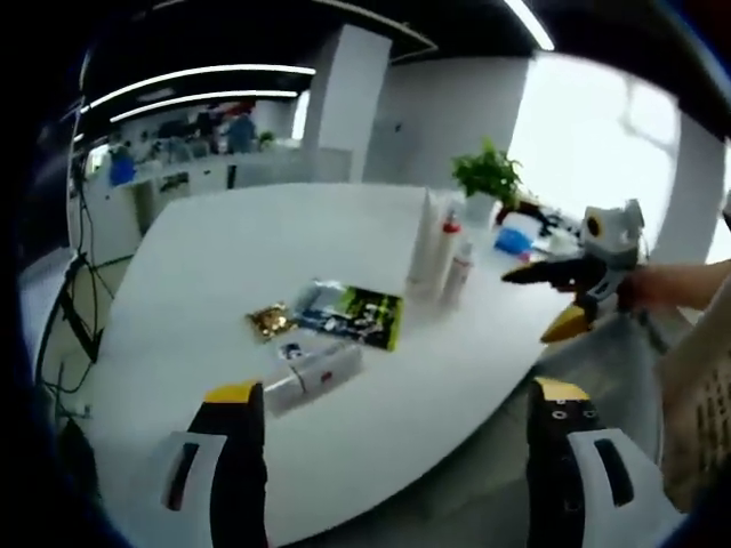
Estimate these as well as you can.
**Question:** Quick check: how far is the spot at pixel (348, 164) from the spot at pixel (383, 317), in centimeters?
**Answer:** 192.5cm

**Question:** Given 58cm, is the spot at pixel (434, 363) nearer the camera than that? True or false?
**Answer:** True

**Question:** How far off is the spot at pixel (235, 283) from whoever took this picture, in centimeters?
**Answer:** 36.1cm

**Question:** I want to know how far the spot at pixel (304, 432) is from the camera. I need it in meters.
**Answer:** 0.195m

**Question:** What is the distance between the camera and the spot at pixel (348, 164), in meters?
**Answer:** 1.929m

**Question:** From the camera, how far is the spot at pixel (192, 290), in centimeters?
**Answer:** 31.6cm

